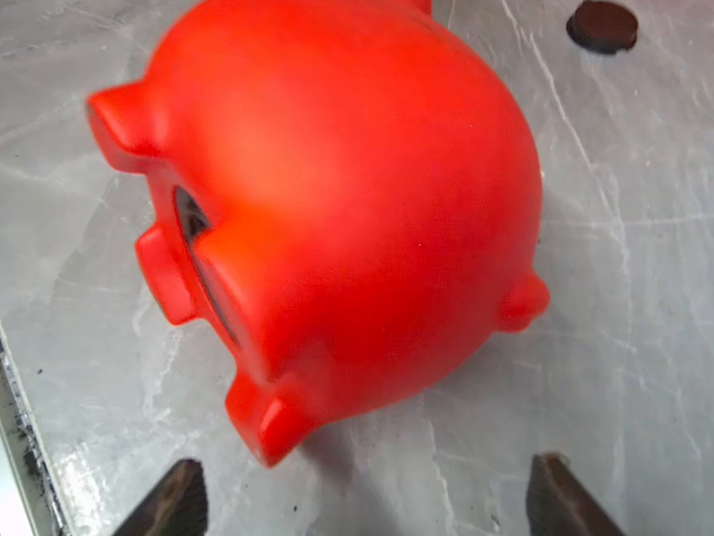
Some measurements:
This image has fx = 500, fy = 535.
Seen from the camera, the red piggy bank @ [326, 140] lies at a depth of 9.0 cm.
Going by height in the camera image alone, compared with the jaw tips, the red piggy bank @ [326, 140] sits higher.
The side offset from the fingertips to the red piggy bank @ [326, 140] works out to 0.8 cm to the left.
